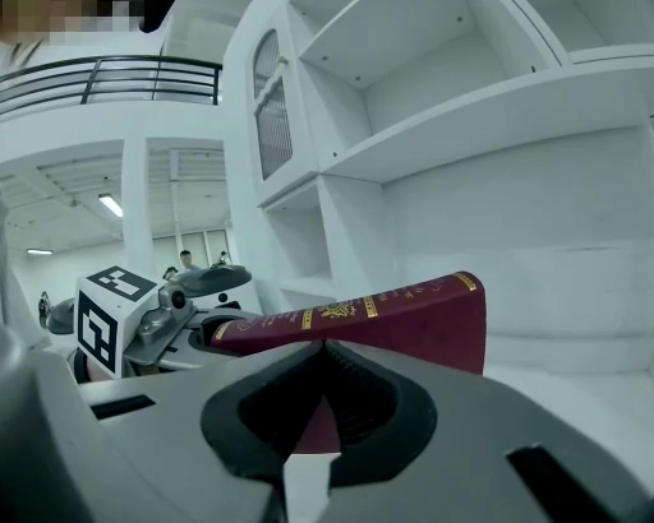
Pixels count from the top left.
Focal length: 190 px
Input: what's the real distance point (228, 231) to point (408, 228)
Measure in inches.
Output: Around 200in.
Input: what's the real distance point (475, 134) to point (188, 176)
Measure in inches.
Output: Around 131in.
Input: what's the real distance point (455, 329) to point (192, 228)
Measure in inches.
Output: Around 215in.
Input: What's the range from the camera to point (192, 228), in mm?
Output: It's roughly 4236mm from the lens.
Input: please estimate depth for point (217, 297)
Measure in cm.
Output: About 97cm.
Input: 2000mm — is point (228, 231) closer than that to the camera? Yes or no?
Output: no
